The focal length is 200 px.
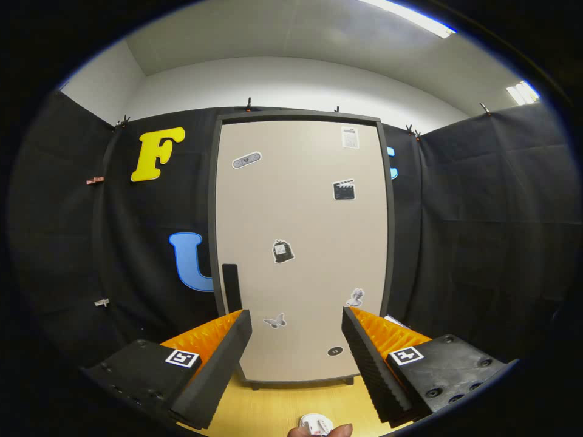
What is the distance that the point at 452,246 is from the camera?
74.2cm

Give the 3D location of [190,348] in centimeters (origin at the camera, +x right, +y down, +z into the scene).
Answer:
(-5.8, 8.2, 7.8)

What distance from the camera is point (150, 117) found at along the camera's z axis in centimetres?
78.4

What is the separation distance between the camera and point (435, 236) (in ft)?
2.829

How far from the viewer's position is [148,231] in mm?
760

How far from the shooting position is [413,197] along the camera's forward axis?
3.161ft

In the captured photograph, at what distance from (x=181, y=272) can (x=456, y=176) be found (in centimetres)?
141.6

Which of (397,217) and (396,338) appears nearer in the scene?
(396,338)

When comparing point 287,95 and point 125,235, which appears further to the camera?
point 287,95

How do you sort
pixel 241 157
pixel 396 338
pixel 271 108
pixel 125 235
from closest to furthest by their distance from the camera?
1. pixel 396 338
2. pixel 241 157
3. pixel 125 235
4. pixel 271 108

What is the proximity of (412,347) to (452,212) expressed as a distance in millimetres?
1021

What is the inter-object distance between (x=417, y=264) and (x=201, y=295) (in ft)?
3.802

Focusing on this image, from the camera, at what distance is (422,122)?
42.54 inches

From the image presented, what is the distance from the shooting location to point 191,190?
822mm

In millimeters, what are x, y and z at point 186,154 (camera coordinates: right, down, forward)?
(-503, -357, 820)

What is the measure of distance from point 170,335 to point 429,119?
237.0 cm

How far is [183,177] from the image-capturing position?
812mm

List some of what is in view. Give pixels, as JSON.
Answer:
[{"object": "dark vertical handle", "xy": [231, 286]}, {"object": "shoe cabinet", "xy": [301, 243]}, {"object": "light wooden tabletop", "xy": [273, 406]}]
